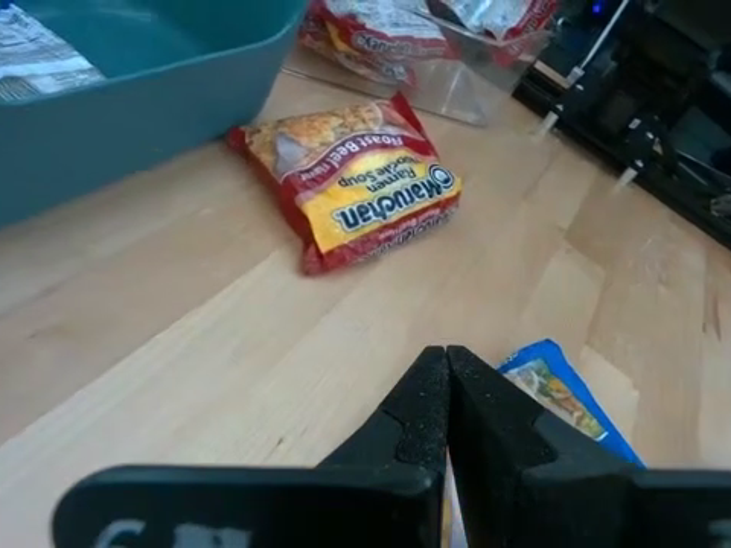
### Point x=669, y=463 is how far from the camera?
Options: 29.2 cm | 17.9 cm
29.2 cm

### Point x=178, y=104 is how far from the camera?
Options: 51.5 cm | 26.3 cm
26.3 cm

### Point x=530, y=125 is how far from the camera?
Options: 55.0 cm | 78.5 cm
55.0 cm

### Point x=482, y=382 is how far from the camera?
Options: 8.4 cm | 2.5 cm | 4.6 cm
8.4 cm

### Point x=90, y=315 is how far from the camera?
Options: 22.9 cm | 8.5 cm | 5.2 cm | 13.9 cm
22.9 cm

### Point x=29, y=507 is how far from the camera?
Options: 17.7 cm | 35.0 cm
17.7 cm

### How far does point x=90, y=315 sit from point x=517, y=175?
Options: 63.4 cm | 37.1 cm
37.1 cm

